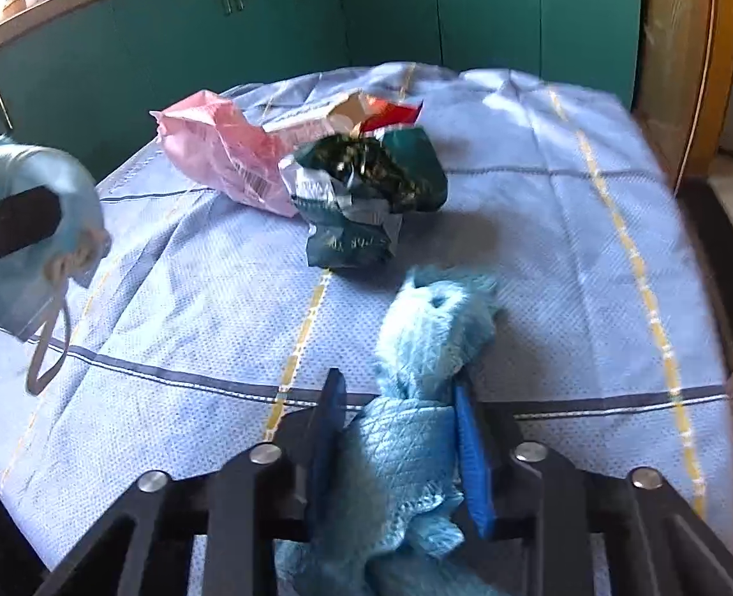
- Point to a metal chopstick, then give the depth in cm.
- No metal chopstick in view, so I can't say.
- Which is the more distant of the point at (222, 441) and the tablecloth at pixel (565, 249)?
- The tablecloth at pixel (565, 249)
- Find a crumpled blue cloth and give the pixel.
- (406, 440)
